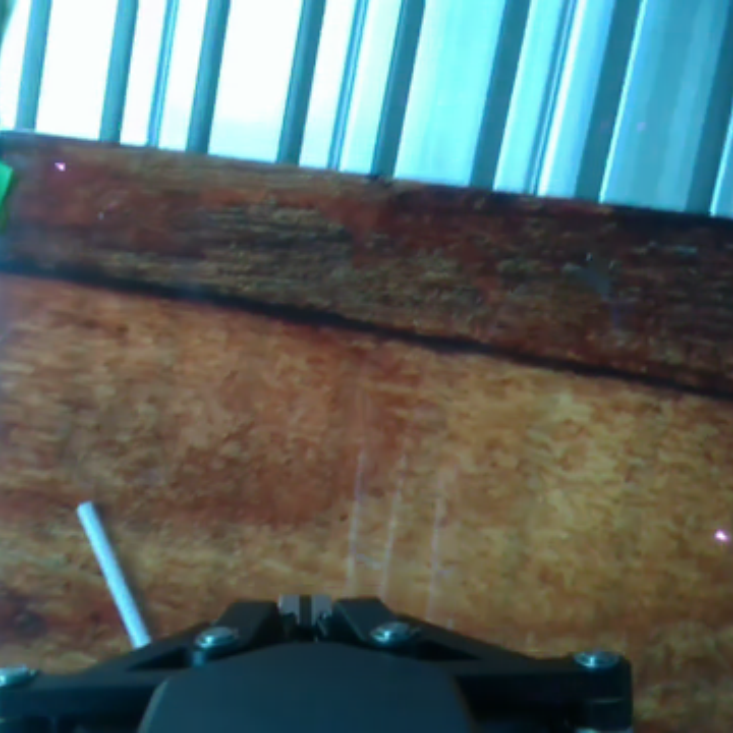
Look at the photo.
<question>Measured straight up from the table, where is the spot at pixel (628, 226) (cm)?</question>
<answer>0.0</answer>
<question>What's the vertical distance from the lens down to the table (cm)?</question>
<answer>37.0</answer>
